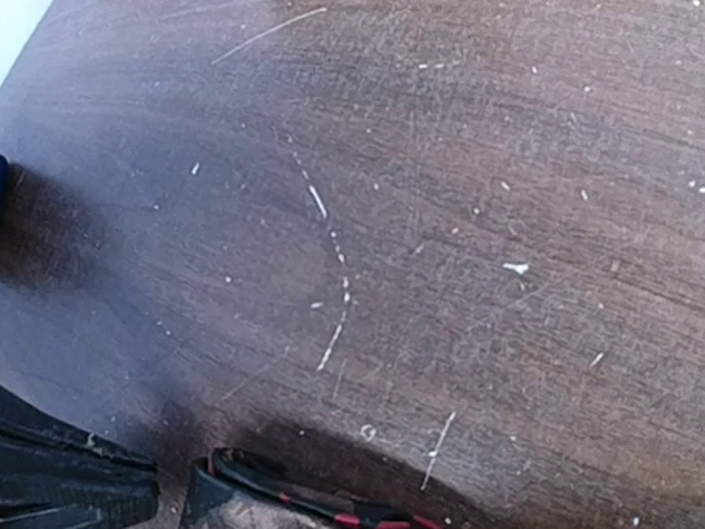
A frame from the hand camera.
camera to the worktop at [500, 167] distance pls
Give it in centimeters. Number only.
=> 12.5
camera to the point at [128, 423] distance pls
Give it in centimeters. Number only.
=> 15.7
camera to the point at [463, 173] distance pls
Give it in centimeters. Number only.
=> 13.0
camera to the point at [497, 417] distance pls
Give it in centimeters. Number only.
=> 10.5
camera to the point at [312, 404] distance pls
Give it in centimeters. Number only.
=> 12.7
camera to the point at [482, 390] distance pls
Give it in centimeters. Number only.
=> 10.9
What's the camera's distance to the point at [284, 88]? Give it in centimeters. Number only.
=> 17.5
